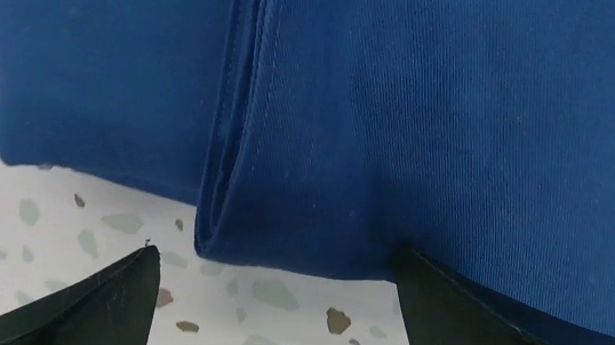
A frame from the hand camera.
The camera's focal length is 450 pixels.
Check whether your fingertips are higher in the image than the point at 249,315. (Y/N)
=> Y.
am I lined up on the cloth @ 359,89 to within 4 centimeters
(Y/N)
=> N.
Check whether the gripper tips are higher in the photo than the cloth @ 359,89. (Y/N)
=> N.
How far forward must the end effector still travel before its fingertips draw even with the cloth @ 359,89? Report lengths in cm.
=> 2.7 centimeters.
